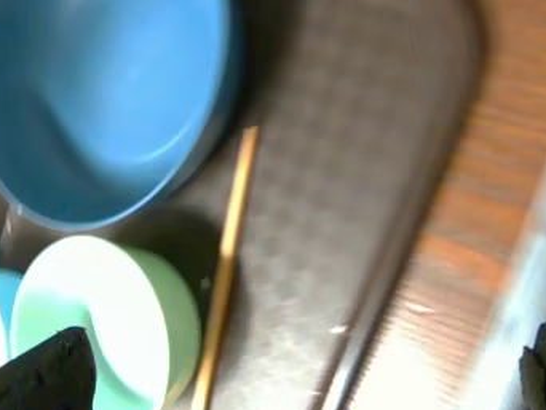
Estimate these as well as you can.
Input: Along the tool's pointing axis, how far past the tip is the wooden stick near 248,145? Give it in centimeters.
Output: 20.9cm
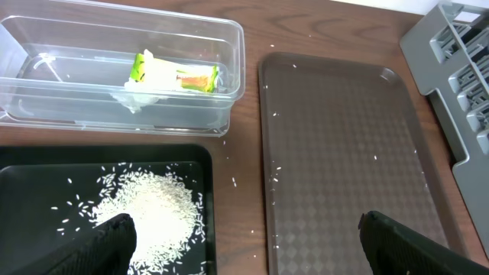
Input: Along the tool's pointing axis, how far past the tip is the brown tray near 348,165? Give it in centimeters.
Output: 26.9cm
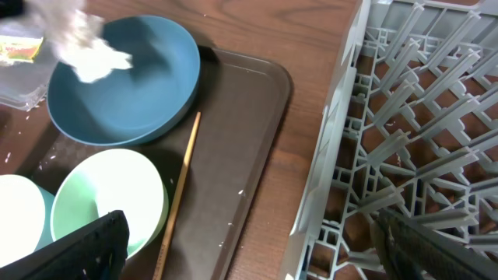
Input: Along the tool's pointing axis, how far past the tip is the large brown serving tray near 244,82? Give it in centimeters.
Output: 28.7cm
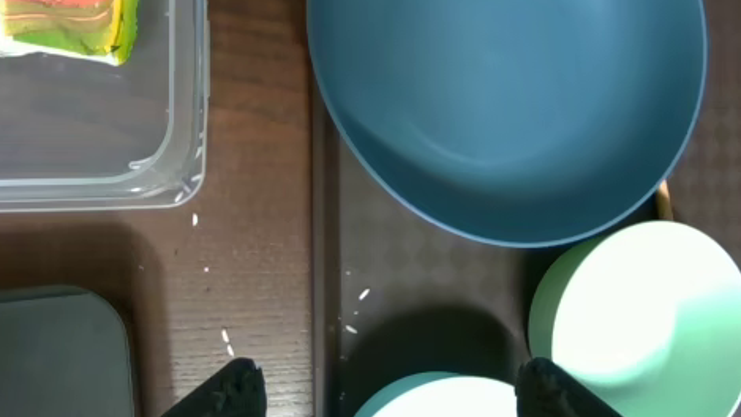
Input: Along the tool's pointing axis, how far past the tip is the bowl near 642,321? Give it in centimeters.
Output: 17.0cm
